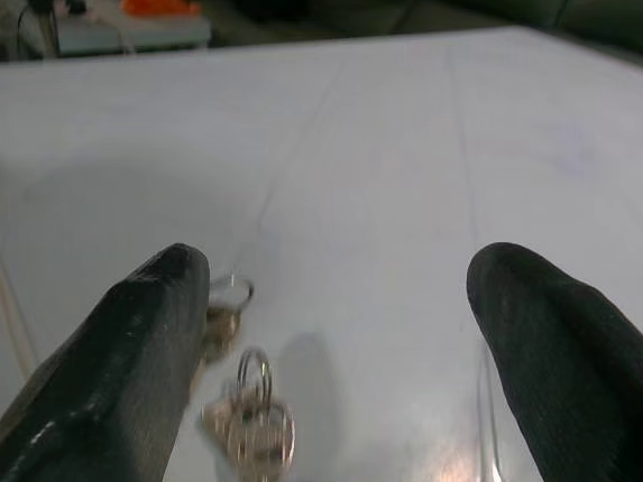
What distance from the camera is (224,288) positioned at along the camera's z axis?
18.8 centimetres

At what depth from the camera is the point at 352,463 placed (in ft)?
0.462

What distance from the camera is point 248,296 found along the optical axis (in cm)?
18.7

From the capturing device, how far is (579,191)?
0.301 meters

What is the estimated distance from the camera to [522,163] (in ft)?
1.055

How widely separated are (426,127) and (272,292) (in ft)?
0.701

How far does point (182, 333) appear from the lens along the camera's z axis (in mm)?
80

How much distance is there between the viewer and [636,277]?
0.780ft

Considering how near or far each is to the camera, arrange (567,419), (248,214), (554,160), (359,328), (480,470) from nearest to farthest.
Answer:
(567,419), (480,470), (359,328), (248,214), (554,160)

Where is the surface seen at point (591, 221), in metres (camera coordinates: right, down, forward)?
(0.161, -0.012, 0.274)

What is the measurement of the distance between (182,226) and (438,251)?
0.125 meters

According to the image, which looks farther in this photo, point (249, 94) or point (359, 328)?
point (249, 94)

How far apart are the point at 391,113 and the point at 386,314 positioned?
212 millimetres

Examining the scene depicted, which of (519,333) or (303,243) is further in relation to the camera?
(303,243)

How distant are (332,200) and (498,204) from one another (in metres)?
0.102

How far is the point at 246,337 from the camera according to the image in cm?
17.0

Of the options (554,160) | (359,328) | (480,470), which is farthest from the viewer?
(554,160)

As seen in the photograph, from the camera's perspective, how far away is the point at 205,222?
220 mm

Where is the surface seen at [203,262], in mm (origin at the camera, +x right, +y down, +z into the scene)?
(-25, 5, 98)

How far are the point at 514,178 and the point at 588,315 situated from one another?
0.832 ft

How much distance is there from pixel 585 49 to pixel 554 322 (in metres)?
0.809

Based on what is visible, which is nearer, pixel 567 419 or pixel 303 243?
pixel 567 419

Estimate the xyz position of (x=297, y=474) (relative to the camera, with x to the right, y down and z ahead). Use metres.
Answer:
(-0.007, 0.069, 0.135)
